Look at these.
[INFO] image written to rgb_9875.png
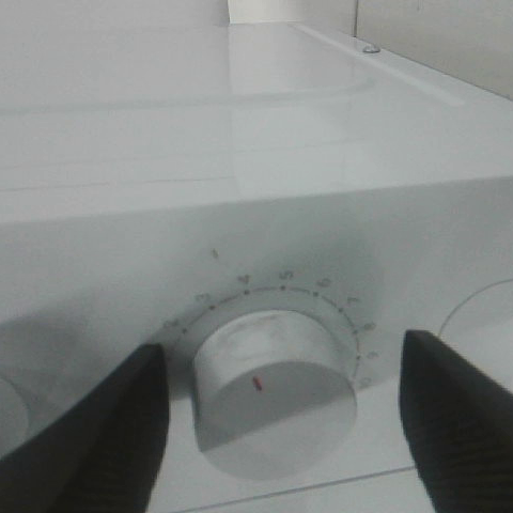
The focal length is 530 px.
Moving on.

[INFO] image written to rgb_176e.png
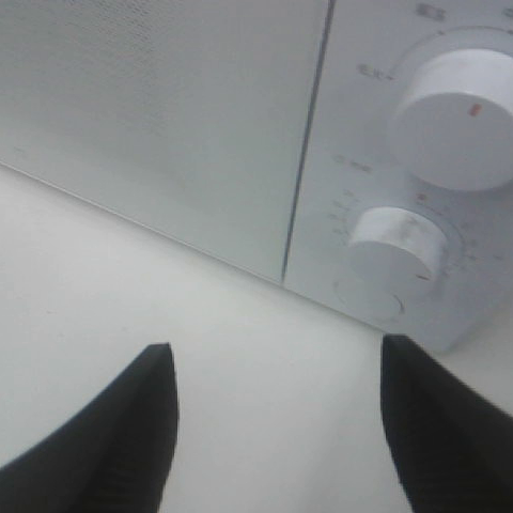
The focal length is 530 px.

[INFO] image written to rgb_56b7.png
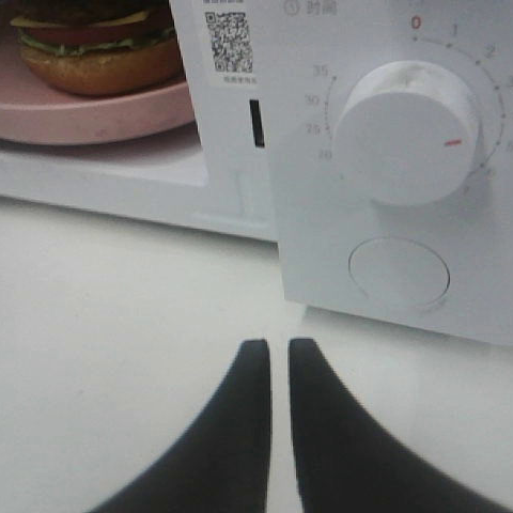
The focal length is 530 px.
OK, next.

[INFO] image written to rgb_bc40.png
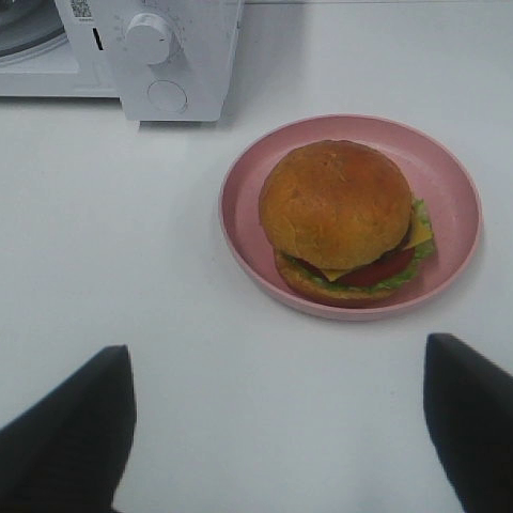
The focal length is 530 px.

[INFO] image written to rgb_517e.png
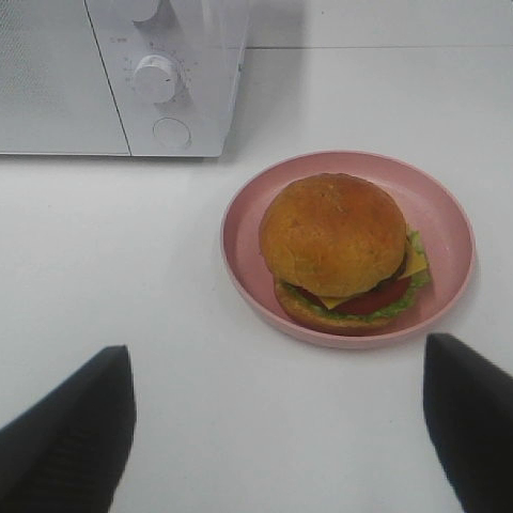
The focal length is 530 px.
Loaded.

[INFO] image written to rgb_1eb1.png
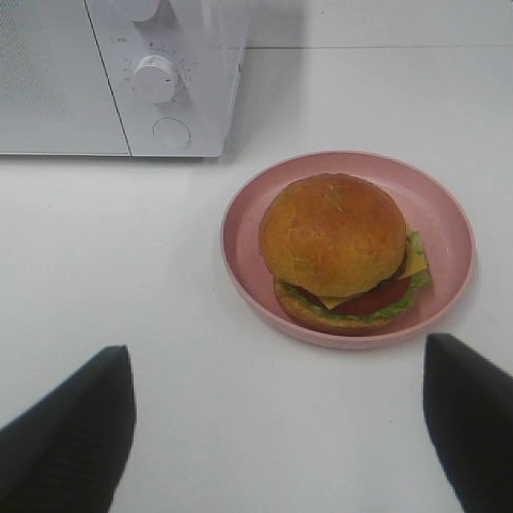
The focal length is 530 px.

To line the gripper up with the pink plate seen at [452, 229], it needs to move 16.1 cm to the right.
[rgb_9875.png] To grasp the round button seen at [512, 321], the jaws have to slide right.
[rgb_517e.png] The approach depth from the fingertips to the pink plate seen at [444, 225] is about 33.1 cm.
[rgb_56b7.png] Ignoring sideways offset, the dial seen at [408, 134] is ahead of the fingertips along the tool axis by 3.3 cm.
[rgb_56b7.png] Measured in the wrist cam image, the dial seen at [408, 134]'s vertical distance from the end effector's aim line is 4.8 cm up.
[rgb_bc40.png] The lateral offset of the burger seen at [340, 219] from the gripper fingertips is 4.9 cm to the right.
